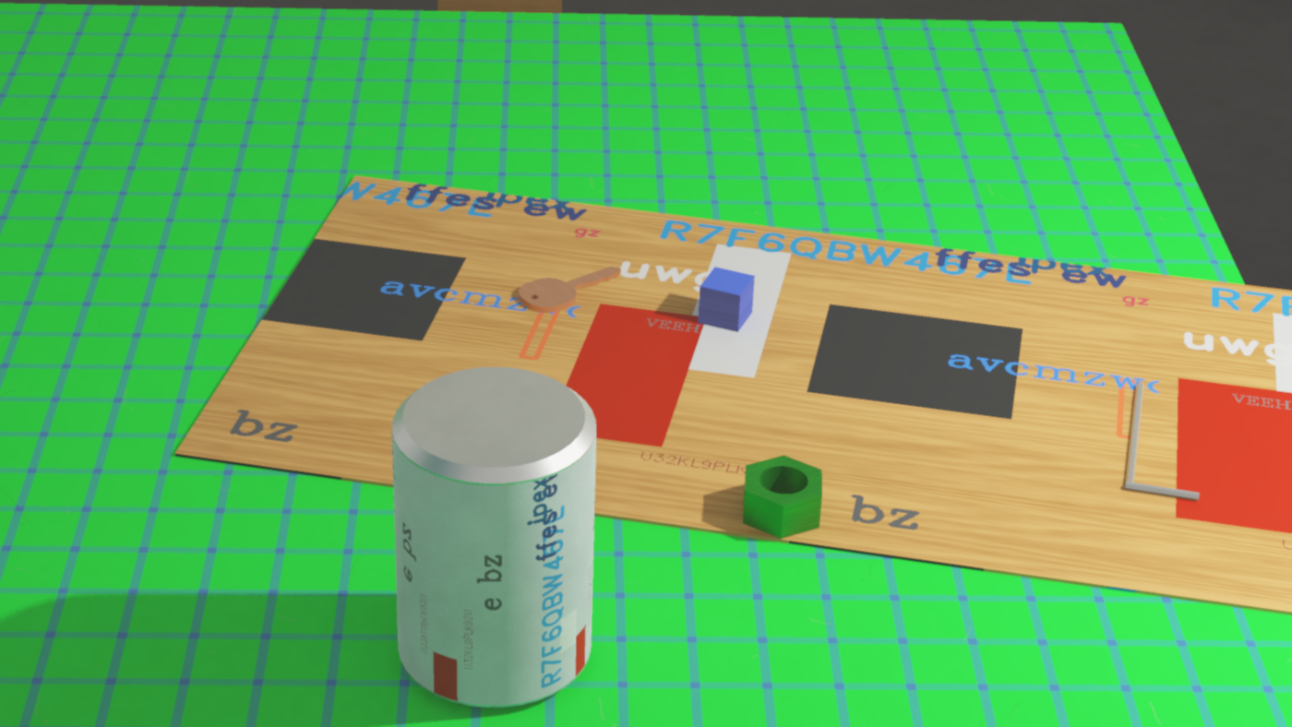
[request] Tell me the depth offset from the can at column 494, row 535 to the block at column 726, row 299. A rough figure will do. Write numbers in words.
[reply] Twenty-seven centimetres
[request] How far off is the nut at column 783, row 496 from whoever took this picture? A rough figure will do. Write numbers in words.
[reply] Ninety-nine centimetres
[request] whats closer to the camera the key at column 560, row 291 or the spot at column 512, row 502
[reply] The spot at column 512, row 502
